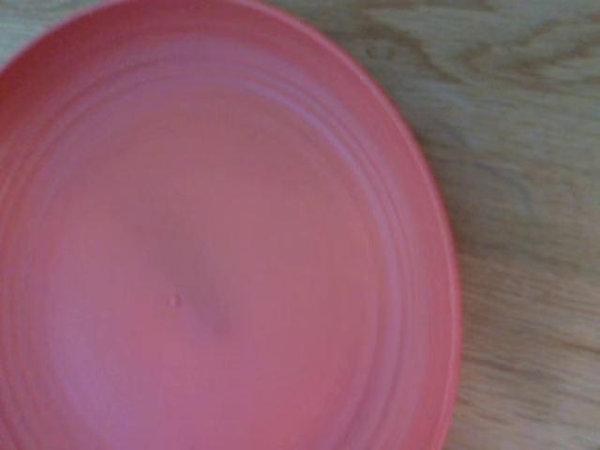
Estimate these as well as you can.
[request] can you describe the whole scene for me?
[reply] a round, reddish-pink plate sits on a wooden surface with visible grain. the plate looks empty and is partly cut off by the edge of the picture. the image is a bit blurry.
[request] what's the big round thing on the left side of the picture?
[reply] it's a reddish-pink plate.
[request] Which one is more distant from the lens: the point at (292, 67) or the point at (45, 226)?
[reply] the point at (45, 226)
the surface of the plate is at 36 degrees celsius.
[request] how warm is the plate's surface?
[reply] the plate's surface is at 36 degrees celsius.
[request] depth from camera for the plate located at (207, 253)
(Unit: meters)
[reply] 0.224m
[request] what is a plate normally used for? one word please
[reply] eating
